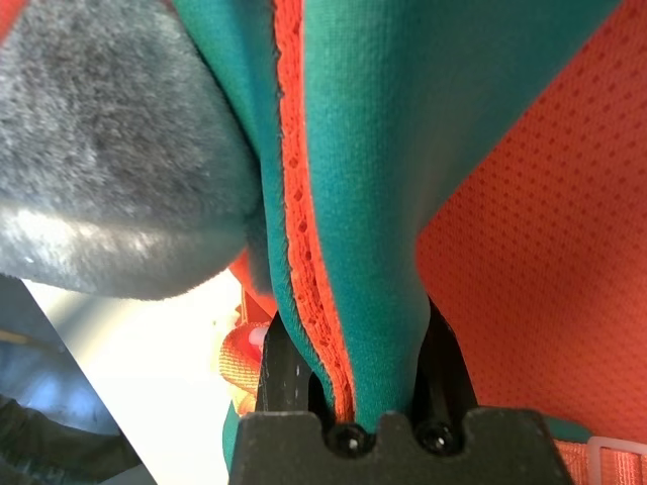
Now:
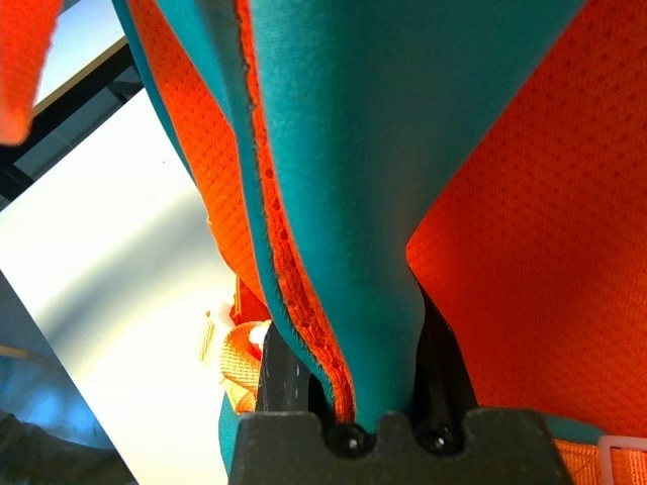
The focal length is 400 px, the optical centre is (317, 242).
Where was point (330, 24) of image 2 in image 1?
moved
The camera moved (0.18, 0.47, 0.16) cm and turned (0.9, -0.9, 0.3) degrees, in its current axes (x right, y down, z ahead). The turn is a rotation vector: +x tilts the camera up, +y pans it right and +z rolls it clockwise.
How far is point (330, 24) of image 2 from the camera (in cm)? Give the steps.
Same point in image 1: it moved, so can't triangulate
Estimated depth ≈ 4.7 cm
